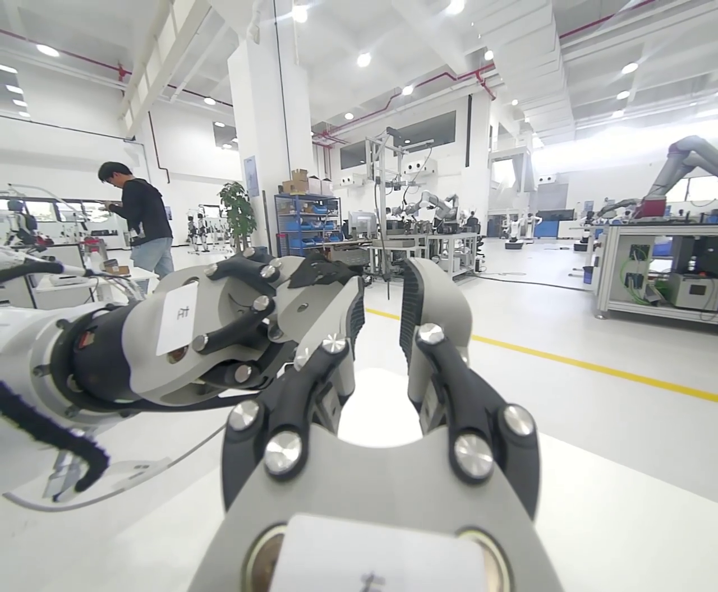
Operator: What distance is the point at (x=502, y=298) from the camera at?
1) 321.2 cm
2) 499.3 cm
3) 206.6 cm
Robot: 1
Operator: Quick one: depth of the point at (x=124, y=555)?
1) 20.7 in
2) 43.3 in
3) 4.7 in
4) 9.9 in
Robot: 4
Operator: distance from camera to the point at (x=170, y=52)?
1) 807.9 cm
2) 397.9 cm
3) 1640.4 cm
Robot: 2
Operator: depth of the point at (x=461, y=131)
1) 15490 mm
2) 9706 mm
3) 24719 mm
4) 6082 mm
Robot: 4
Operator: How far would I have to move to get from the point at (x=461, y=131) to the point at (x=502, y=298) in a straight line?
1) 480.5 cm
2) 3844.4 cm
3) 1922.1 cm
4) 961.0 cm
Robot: 1
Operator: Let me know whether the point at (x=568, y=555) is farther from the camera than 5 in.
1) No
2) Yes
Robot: 2
